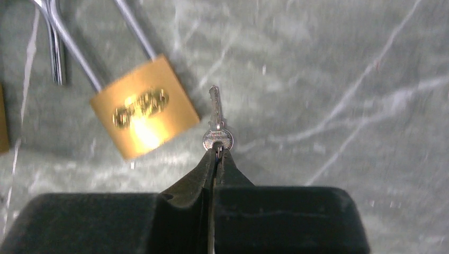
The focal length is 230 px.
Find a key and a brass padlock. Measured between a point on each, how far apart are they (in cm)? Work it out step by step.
Key: pixel (217, 134), depth ≈ 15.0 cm
Brass padlock: pixel (142, 107), depth ≈ 13.3 cm
Difference in the image plane ≈ 4.6 cm
Depth difference = 15.0 - 13.3 = 1.7 cm
Straight-line distance = √(difference in the image plane² + depth difference²) = √(4.6² + 1.7²) = 4.9 cm
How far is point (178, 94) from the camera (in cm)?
13.4
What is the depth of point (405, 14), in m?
0.13
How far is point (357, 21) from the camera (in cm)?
13.3
